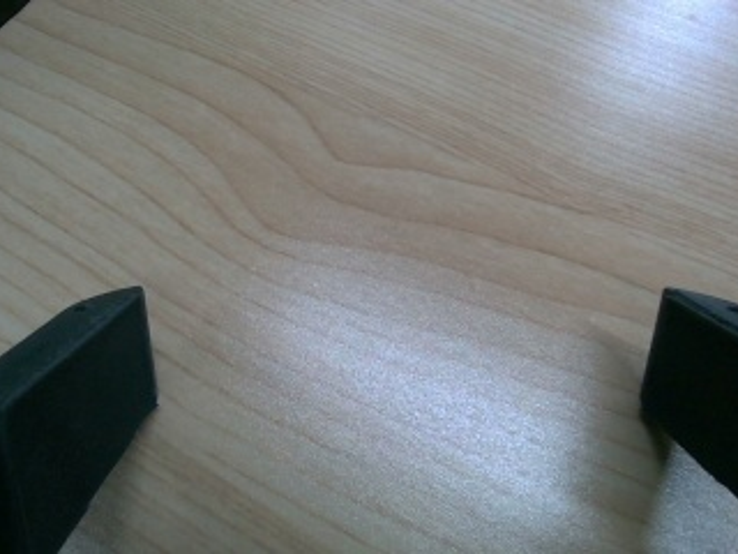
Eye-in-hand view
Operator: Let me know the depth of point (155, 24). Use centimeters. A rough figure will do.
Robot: Somewhere near 14 cm.
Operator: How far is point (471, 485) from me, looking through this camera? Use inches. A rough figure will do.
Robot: Maybe 4 in.
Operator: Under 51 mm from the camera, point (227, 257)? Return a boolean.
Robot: False
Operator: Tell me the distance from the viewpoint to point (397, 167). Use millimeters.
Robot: Looks like 121 mm.
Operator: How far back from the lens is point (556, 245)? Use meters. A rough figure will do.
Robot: Its depth is about 0.11 m.
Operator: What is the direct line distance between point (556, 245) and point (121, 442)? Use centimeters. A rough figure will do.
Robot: Around 9 cm.
